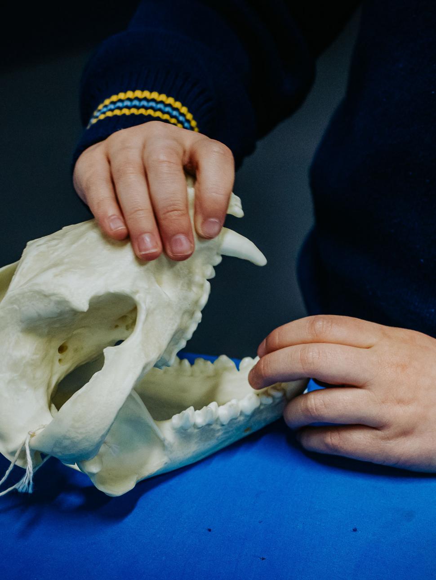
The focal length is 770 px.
[INFO] the lower jaw @ column 186, row 423 distance from lens: 373 millimeters
